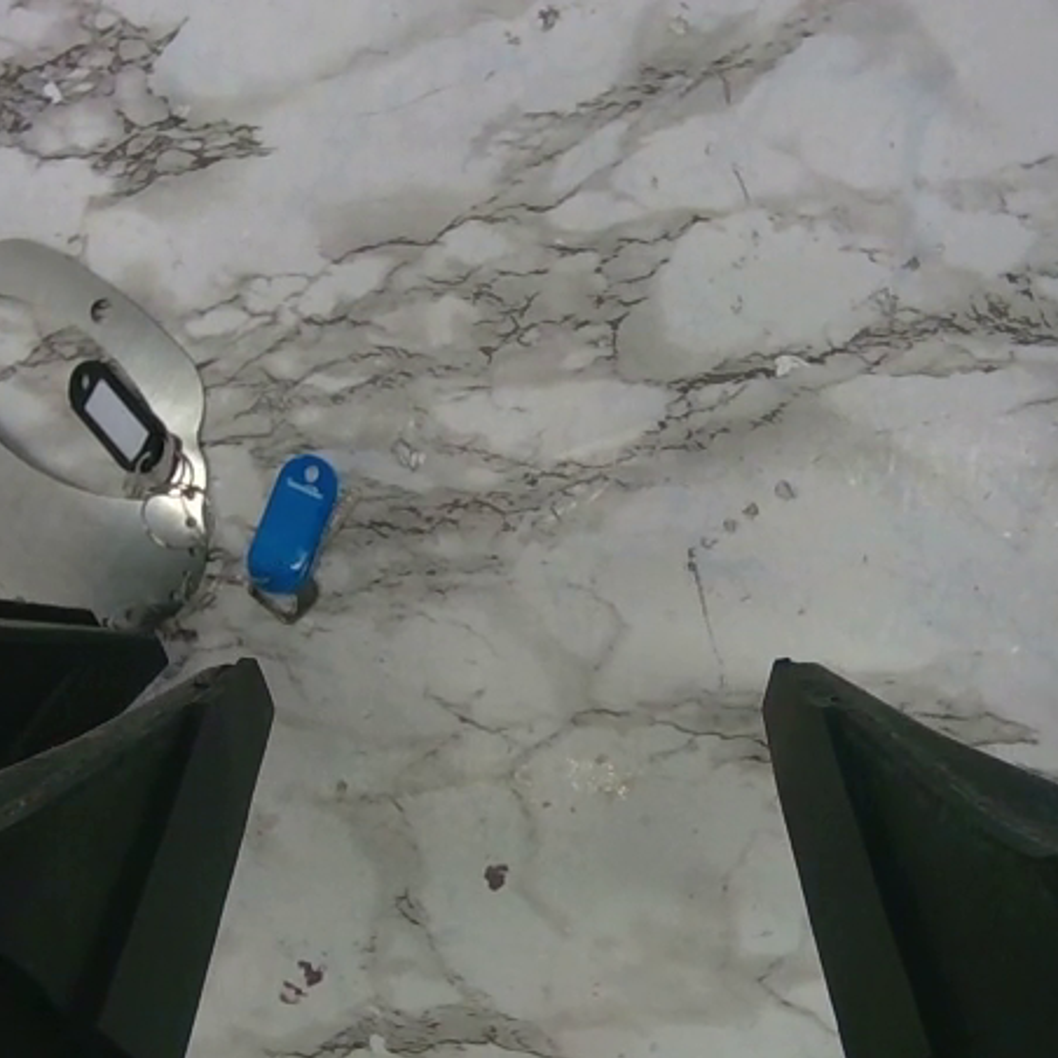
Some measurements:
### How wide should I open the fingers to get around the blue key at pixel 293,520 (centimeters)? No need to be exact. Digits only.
2

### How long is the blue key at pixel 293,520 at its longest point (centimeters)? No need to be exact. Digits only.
6

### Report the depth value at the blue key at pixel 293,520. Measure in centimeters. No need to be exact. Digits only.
31

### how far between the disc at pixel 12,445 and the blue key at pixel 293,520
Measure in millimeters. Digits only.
122

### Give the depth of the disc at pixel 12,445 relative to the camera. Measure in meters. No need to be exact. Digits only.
0.34

